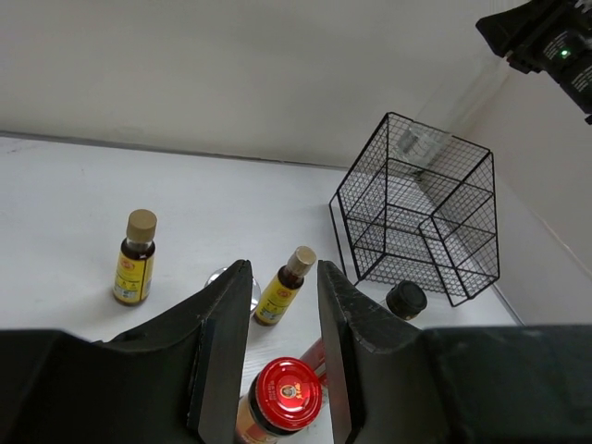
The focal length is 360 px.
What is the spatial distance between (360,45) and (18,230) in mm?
639

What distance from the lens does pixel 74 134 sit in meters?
0.620

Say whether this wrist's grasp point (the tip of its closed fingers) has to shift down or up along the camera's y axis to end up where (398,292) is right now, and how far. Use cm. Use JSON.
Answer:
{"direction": "down", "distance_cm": 4.2}

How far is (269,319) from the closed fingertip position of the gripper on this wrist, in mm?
380

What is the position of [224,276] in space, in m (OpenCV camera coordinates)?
(-0.025, 0.016, 0.122)

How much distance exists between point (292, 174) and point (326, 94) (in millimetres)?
182

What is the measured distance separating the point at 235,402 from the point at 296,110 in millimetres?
707

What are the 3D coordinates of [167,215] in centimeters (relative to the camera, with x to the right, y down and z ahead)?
(-21.3, -2.0, 58.7)

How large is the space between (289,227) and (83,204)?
1.114 ft

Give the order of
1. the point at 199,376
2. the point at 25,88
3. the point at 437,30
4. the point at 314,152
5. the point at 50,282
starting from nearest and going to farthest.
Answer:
the point at 199,376 < the point at 50,282 < the point at 25,88 < the point at 437,30 < the point at 314,152

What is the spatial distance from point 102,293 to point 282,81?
0.483 meters

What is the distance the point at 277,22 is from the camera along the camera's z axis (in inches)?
23.65

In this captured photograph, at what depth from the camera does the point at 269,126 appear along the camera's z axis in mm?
758

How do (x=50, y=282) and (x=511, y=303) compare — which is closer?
(x=50, y=282)

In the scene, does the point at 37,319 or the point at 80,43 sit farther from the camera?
the point at 80,43

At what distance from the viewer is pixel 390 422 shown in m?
0.050

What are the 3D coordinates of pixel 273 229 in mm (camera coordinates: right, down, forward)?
(-46, 5, 663)

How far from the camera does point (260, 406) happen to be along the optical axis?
0.322m

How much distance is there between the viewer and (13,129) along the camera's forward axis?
0.579 metres

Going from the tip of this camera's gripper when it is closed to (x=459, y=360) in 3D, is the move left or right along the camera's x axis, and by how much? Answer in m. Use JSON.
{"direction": "right", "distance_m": 0.020}

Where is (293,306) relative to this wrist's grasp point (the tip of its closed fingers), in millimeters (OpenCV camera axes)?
(-2, 108, 420)

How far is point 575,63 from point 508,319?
0.545 meters

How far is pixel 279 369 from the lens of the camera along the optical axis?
0.346 m

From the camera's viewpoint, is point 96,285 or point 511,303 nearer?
point 96,285

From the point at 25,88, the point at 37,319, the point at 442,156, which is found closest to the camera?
the point at 37,319

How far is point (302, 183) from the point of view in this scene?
79.5 centimetres

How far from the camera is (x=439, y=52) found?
0.770m
